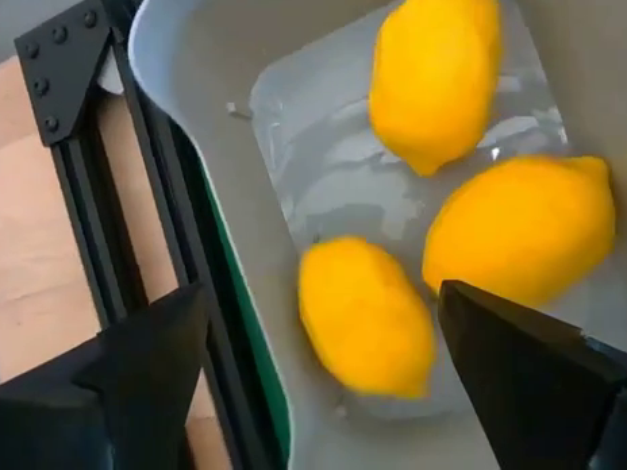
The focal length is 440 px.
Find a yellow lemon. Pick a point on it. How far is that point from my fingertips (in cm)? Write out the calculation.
Where the fingertips would meet: pixel (323, 308), depth ≈ 11.0 cm
Yellow lemon: pixel (365, 315), depth ≈ 15.9 cm
Forward = object depth - fingertip depth = 15.9 - 11.0 = 4.9 cm
Right of the fingertips ≈ 2.0 cm
Down from the fingertips ≈ 1.1 cm
Total distance = sqrt(forward^2 + right^2 + down^2) = sqrt(4.9^2 + 2.0^2 + 1.1^2) = 5.4 cm
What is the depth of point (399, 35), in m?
0.151
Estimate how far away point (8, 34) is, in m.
1.405
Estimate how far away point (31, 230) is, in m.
0.270
